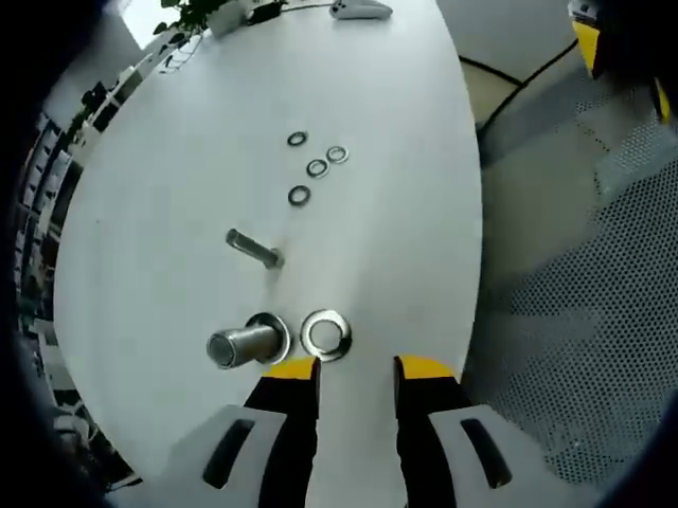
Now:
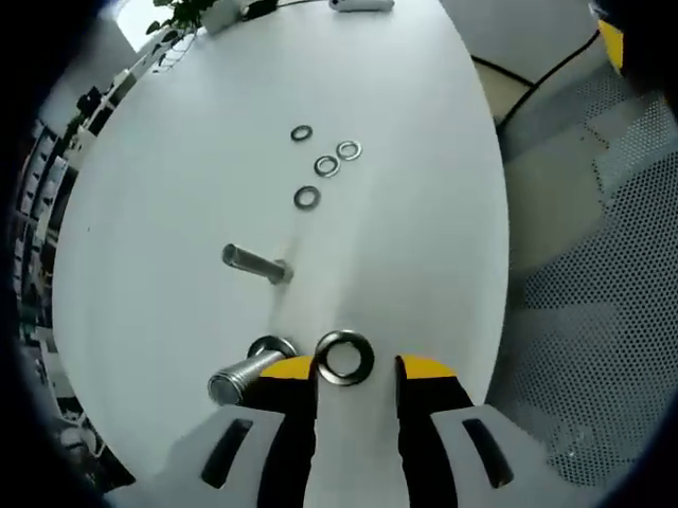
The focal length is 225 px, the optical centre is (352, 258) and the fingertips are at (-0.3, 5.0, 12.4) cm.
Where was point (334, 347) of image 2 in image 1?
[318, 324]
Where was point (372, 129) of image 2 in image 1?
[363, 136]
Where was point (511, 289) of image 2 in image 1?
[490, 292]
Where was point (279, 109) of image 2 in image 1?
[277, 115]
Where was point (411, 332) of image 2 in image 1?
[401, 329]
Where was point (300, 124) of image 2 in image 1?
[296, 130]
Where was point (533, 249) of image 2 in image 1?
[517, 253]
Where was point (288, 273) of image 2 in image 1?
[280, 260]
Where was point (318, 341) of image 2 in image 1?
[305, 317]
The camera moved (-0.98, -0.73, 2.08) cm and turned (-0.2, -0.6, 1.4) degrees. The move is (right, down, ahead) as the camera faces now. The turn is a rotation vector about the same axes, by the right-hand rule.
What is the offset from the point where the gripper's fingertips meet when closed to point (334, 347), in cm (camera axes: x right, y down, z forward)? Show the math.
Match in image 1: (318, 324)
Lens distortion: too large to triangulate
Estimated depth ≈ 13.4 cm
Right of the camera ≈ -1.1 cm
Down from the camera ≈ 5.7 cm
From the fingertips = (right, down, depth) - fingertips = (-1.1, 5.7, 13.4) - (-0.3, 5.0, 12.4) = (-0.8, 0.7, 1.0) cm
Between the fingers? maybe
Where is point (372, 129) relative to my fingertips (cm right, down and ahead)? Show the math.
Match in image 1: (363, 136)
Lens distortion: too large to triangulate
Estimated depth ≈ 16.6 cm
Right of the camera ≈ 1.7 cm
Down from the camera ≈ -10.8 cm
From the fingertips = (right, down, depth) - fingertips = (1.7, -10.8, 16.6) - (-0.3, 5.0, 12.4) = (2.0, -15.8, 4.2) cm
Between the fingers? no
